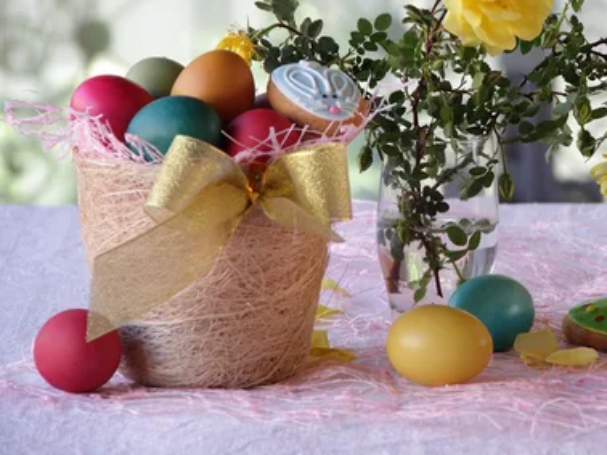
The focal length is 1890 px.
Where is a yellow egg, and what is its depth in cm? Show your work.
Pixel: (439, 346)
Opposite edges: (386, 343), (490, 349)
Apparent size = sqrt((490 - 386)^2 + (349 - 343)^2) = 104 px
Physical size ≈ 5.6 cm
Depth = focal length * physical size / apparent size = 1890 * 5.6 / 104 = 101.8 cm
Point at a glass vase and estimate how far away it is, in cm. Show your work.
Pixel: (458, 214)
Opposite edges: (392, 311), (492, 140)
Apparent size = sqrt((492 - 392)^2 + (311 - 140)^2) = 198 px
Physical size ≈ 11.9 cm
Depth = focal length * physical size / apparent size = 1890 * 11.9 / 198 = 113.6 cm
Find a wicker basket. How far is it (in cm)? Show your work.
Pixel: (222, 301)
Opposite edges: (77, 192), (302, 362)
Apparent size = sqrt((302 - 77)^2 + (362 - 192)^2) = 282 px
Physical size ≈ 15.2 cm
Depth = focal length * physical size / apparent size = 1890 * 15.2 / 282 = 101.9 cm
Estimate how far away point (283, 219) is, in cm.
100.8
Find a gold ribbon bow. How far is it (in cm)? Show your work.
Pixel: (212, 221)
Opposite edges: (90, 288), (344, 150)
Apparent size = sqrt((344 - 90)^2 + (288 - 150)^2) = 289 px
Physical size ≈ 15.3 cm
Depth = focal length * physical size / apparent size = 1890 * 15.3 / 289 = 100.1 cm
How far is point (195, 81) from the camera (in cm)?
102.6
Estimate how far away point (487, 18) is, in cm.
102.0
